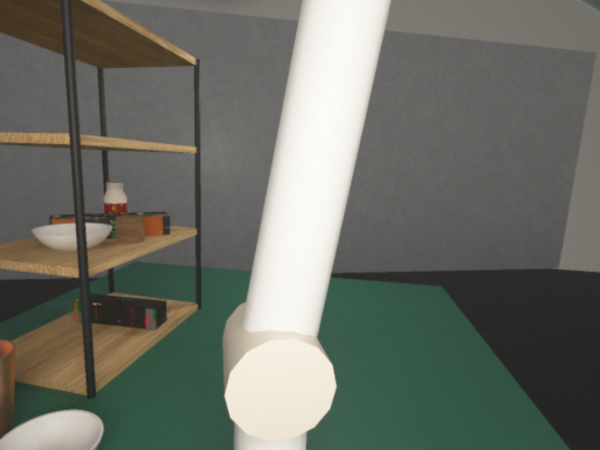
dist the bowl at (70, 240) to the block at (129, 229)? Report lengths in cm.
The 3D distance between the bowl at (70, 240) and the block at (129, 229) comes to 10.6 cm.
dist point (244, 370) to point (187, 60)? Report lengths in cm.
The 3D distance between point (244, 370) and point (187, 60) comes to 64.6 cm.
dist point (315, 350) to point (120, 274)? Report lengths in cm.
The 3D distance between point (315, 350) and point (120, 274) comes to 94.8 cm.
